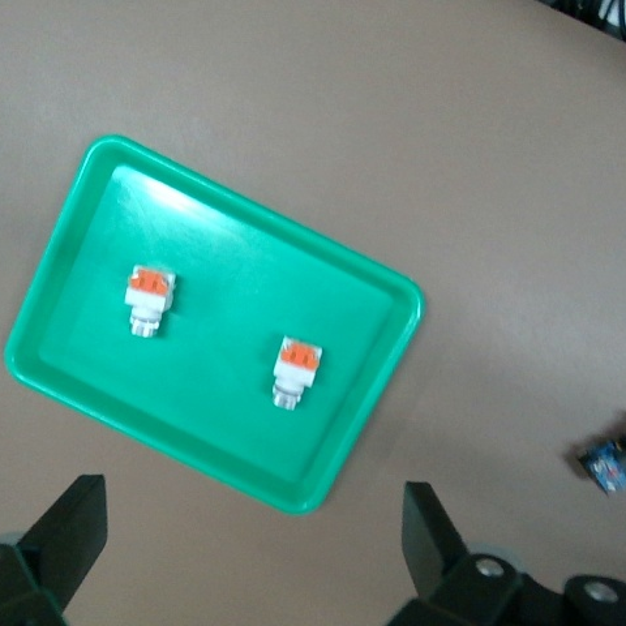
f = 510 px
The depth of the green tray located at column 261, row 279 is 49 cm.
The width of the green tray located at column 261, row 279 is 34 cm.
